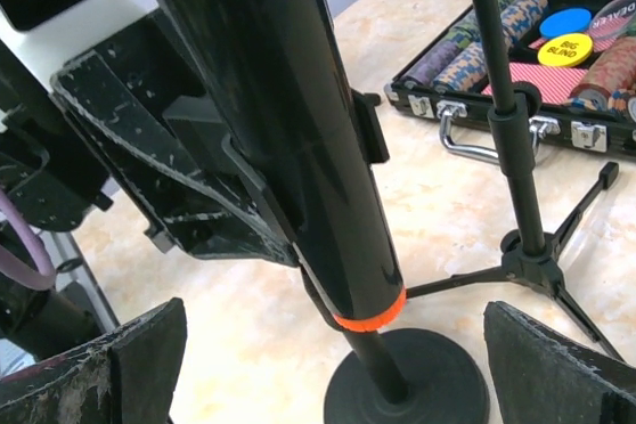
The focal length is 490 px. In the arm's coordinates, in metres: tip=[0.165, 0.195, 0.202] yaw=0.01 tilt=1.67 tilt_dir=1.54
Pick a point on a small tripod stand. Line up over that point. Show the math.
Small tripod stand: at (533, 247)
Where the gripper would land: below the image
Error right in the image ≈ 0.075 m
Error up in the image ≈ 0.127 m
Image right, in the arm's axes = (cos(yaw), sin(yaw)) = (cos(0.01), sin(0.01)) = (1.000, 0.010)
Image up, in the arm's axes = (-sin(yaw), cos(yaw)) = (-0.010, 1.000)
Move = error right × image right + error up × image up = 0.075 × (1.000, 0.010) + 0.127 × (-0.010, 1.000) = (0.074, 0.128) m
New position = tip + move = (0.165, 0.195) + (0.074, 0.128) = (0.239, 0.323) m
Distance to move = √(0.074² + 0.128²) = 0.148 m
Lined up to begin with (within 0.02 m)? 0.148 ≥ 0.02, so no
